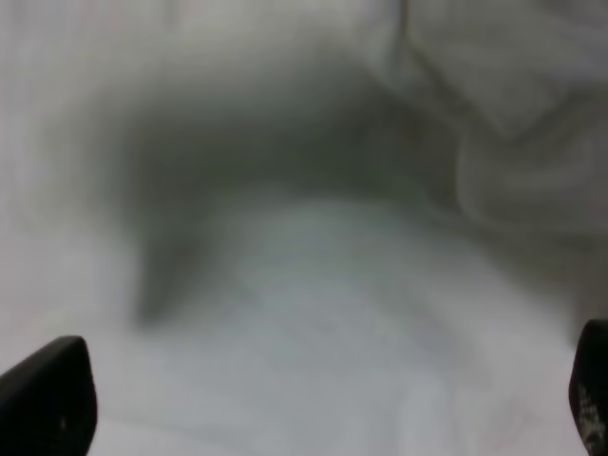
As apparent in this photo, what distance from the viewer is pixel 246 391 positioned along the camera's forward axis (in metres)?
0.19

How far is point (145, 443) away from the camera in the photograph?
19.7cm

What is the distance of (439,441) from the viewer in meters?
0.19

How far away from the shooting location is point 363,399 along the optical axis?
0.19 m

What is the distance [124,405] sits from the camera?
19.3 centimetres

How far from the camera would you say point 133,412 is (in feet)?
0.64

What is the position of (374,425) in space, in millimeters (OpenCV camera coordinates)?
(24, 66, 192)

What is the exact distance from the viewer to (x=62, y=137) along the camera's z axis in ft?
0.54

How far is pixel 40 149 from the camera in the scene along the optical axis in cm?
16.6

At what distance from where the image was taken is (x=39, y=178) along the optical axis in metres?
0.17
